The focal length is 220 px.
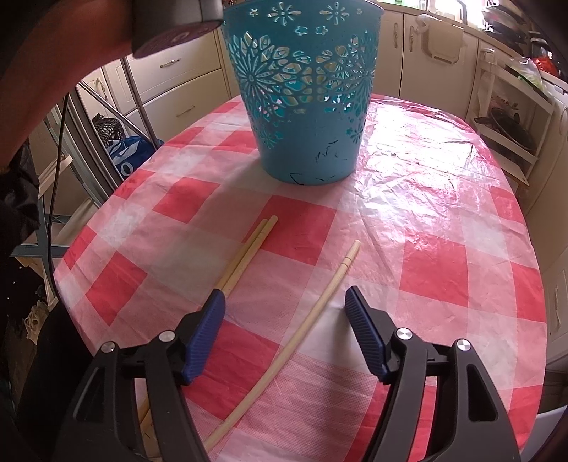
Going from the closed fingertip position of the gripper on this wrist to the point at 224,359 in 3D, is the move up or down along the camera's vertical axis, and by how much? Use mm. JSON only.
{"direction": "down", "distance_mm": 31}

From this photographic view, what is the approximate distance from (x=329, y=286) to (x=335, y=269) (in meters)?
0.013

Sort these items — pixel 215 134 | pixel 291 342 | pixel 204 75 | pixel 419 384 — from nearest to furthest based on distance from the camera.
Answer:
pixel 419 384 → pixel 291 342 → pixel 215 134 → pixel 204 75

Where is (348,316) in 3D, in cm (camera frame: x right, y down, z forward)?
(3.4, 4.3, 11.1)

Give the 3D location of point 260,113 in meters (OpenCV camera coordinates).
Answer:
(-0.019, -0.094, 0.146)

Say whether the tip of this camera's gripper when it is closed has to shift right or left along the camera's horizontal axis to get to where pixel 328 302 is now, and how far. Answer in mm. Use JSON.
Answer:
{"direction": "right", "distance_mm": 24}

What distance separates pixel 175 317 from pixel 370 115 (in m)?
0.352

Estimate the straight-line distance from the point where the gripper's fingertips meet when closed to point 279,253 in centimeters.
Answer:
3.3

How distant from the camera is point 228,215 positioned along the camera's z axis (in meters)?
0.176

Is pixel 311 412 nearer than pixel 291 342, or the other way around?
pixel 311 412

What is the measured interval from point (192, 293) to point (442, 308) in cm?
16.4

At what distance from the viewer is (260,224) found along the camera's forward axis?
166 millimetres

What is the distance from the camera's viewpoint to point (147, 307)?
0.126 meters

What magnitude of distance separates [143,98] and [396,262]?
1.263 metres

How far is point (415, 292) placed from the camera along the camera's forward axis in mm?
118

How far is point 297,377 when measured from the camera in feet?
0.317

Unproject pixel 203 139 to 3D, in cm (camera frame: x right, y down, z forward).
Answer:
(-11.8, -14.1, 27.3)

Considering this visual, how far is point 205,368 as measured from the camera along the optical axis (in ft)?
0.332

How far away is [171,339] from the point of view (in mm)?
70

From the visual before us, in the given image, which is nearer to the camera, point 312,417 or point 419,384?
point 419,384

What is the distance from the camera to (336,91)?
119 millimetres

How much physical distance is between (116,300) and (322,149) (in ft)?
0.661

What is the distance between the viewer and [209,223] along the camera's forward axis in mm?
172

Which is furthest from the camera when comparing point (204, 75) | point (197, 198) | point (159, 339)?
point (204, 75)

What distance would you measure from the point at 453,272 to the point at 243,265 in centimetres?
15.0

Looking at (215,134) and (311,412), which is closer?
(311,412)

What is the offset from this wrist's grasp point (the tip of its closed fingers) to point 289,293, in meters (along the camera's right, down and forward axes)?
(0.001, -0.003, 0.000)
